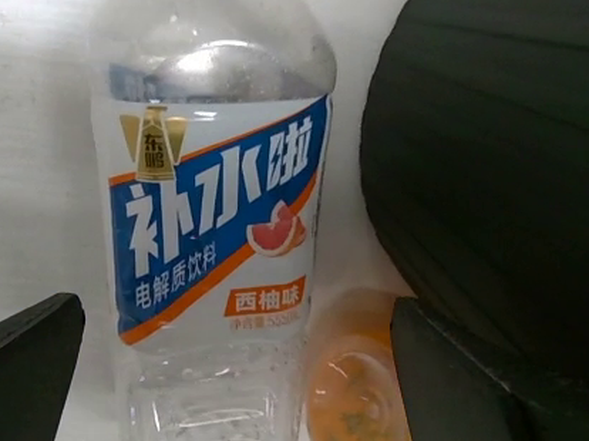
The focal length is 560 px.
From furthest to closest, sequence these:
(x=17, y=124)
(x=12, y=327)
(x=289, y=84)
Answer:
(x=17, y=124) > (x=289, y=84) > (x=12, y=327)

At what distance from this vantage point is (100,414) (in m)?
0.233

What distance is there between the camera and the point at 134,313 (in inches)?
5.88

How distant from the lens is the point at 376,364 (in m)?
0.215

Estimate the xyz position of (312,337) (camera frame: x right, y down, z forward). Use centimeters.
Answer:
(0.8, 5.2, 24.8)

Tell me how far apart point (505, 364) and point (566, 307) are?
0.029m

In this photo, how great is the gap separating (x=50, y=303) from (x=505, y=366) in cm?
10.0

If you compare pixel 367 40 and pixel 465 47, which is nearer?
pixel 465 47

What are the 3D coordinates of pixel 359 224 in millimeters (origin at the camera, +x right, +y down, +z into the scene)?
(26, 2, 233)

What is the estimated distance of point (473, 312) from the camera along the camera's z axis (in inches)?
6.12

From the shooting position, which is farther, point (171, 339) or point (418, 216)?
point (418, 216)

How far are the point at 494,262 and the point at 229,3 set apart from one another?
8.9 centimetres

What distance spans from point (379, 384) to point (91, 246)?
120 mm

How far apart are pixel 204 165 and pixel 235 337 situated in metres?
0.052

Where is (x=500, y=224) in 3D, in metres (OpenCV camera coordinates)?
(0.048, 0.001, 0.135)

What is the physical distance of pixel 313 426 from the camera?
237 mm

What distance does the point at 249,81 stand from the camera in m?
0.131

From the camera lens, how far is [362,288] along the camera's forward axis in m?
0.248

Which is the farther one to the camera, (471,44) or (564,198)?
(471,44)

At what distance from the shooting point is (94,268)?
0.670ft

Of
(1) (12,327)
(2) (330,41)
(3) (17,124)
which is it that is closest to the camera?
(1) (12,327)

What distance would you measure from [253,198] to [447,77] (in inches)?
2.53

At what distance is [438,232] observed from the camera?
0.548 ft
